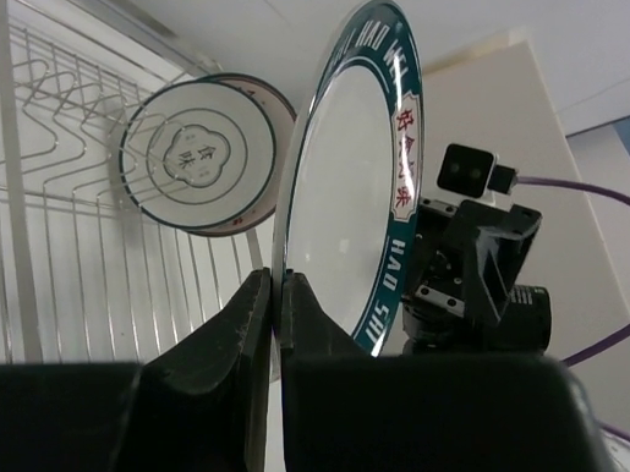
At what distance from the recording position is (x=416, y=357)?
0.035 meters

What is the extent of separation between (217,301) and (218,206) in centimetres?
18.1

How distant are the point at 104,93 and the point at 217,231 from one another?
0.222 m

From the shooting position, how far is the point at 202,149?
0.548 metres

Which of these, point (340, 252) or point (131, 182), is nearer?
point (340, 252)

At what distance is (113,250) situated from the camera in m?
0.508

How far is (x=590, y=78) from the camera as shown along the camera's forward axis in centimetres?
126.6

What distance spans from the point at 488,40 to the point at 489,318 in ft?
2.862

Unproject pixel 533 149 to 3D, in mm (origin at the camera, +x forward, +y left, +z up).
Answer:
(995, -452, 179)

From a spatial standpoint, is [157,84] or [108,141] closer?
[108,141]

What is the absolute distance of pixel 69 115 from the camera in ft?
1.635

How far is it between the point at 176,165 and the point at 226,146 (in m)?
0.062

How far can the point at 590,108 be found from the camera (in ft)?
4.799

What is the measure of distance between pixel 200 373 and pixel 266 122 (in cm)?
49.8

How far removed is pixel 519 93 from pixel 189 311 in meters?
0.832

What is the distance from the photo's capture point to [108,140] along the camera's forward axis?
543 millimetres

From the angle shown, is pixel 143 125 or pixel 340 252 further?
pixel 143 125

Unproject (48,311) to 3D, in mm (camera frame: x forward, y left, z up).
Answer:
(417, 237, -67)

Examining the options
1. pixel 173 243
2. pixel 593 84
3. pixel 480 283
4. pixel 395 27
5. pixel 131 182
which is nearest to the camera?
pixel 395 27

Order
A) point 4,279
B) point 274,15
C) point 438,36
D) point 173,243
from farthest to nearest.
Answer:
1. point 438,36
2. point 274,15
3. point 173,243
4. point 4,279

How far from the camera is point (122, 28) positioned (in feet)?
2.053

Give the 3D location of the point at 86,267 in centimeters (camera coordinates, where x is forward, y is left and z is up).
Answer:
(46.9, 22.8, -3.1)

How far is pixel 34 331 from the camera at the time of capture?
1.072 feet
